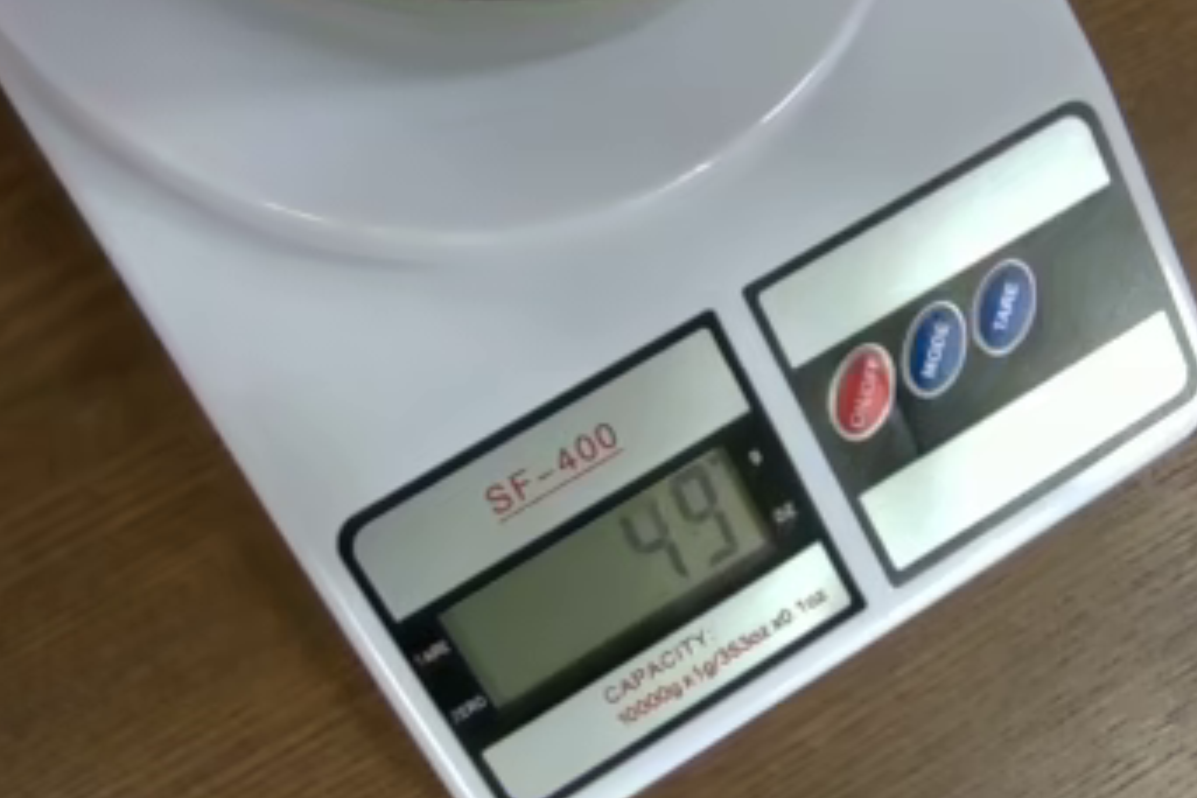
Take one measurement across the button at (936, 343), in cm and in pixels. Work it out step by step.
Actual size ≈ 1.5 cm
Edges: (936, 302), (936, 397)
Size in pixels = 397 - 302 = 95 px
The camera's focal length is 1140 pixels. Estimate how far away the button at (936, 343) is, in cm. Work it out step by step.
Depth = focal length · actual size / size in pixels = 1140 · 1.5 / 95 = 18.0 cm
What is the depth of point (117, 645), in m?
0.184
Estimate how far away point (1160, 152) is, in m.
0.215
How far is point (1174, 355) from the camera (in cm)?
19.8
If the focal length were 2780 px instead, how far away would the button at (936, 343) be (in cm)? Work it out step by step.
Depth = focal length · actual size / size in pixels = 2780 · 1.5 / 95 = 43.9 cm
